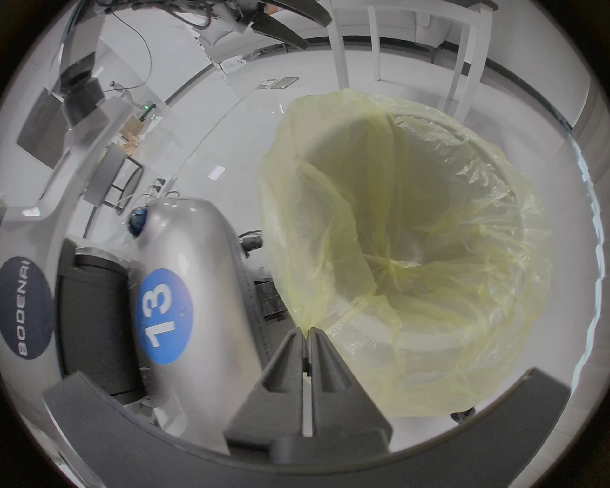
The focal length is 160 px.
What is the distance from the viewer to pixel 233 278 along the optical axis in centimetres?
16.1

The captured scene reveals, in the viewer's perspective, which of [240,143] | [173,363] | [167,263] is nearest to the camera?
[173,363]

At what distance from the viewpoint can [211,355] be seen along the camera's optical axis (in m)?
0.117

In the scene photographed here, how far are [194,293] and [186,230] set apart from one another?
0.246 feet

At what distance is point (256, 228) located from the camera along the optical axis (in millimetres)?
433

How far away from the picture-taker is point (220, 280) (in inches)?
5.93

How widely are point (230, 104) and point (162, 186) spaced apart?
645mm

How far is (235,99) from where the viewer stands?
31.16 inches

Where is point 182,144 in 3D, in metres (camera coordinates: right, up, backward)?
(-0.779, 0.638, -0.804)

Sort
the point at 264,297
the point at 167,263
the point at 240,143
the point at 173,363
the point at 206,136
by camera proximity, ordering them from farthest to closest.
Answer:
the point at 206,136 > the point at 240,143 > the point at 264,297 > the point at 167,263 > the point at 173,363

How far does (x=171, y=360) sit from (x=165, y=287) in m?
0.072

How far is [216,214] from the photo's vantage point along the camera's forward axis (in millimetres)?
193

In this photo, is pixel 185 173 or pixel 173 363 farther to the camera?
pixel 185 173

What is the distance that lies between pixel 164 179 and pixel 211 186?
0.411 metres

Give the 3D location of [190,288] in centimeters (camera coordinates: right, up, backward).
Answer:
(-10.9, -4.2, -13.7)

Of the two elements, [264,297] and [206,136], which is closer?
[264,297]

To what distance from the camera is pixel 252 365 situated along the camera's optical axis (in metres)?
0.128

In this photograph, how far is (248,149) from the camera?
552 mm

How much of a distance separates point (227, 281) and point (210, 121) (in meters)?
1.123

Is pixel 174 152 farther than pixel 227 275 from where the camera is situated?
Yes

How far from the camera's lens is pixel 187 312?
12.7 centimetres

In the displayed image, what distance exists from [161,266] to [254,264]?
0.872 ft

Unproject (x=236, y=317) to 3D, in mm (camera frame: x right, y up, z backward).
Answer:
(-64, -69, -142)
